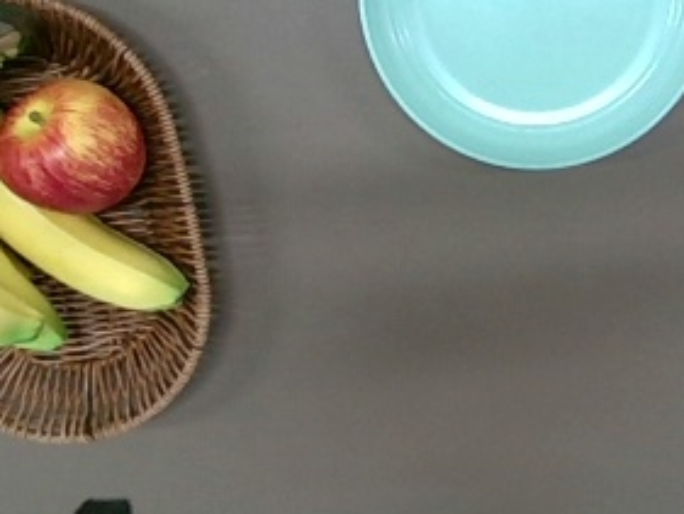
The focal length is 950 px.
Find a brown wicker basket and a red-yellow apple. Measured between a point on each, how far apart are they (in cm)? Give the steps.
Brown wicker basket: pixel (122, 364), depth: about 59.0 cm
Red-yellow apple: pixel (69, 149), depth: about 49.9 cm
Difference in the image plane: about 13.3 cm
Depth difference = 59.0 - 49.9 = 9.1 cm
Straight-line distance = sqrt(difference in the image plane^2 + depth difference^2) = sqrt(13.3^2 + 9.1^2) = 16.1 cm
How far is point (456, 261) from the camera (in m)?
0.58
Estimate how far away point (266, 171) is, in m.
0.57
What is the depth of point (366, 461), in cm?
61.2
